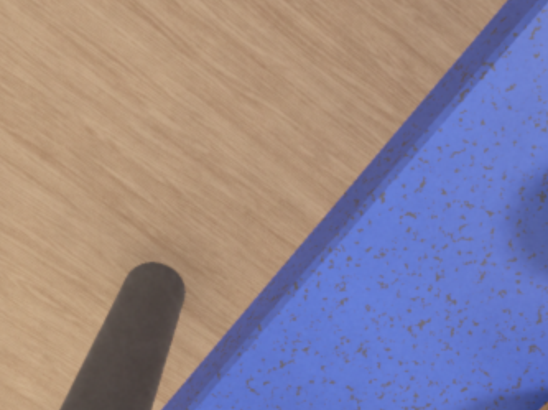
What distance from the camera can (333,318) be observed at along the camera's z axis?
0.232 metres

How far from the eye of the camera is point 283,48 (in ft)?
2.971

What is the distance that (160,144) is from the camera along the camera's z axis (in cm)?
94.6

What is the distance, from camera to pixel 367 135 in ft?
3.083

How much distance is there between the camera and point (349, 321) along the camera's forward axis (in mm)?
233

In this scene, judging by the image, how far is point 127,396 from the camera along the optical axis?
701 mm

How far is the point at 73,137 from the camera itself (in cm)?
94.5

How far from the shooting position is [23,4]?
2.926 ft

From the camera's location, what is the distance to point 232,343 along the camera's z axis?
249mm
